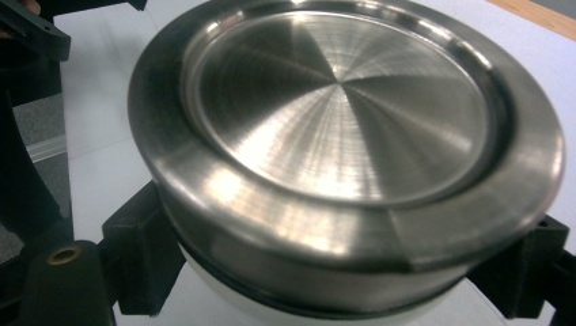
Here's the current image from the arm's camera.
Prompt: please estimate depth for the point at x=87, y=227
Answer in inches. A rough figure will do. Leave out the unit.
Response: 8

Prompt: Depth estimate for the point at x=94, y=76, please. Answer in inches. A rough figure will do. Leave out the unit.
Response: 12

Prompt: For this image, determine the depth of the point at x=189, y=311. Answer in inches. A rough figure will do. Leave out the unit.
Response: 6

